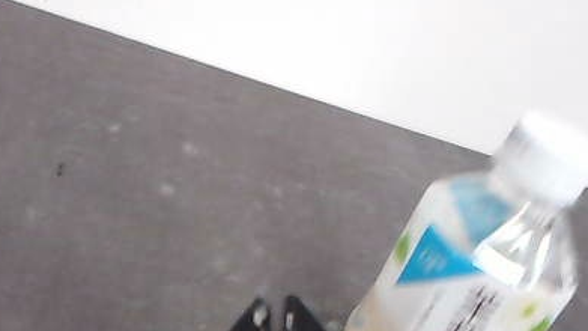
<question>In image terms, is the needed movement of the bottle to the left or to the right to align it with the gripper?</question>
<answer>left</answer>
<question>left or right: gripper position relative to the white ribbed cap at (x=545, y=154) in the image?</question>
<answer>left</answer>
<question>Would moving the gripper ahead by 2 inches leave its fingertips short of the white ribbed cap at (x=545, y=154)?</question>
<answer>Yes</answer>
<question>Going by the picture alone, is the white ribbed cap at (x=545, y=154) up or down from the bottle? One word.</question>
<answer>up</answer>
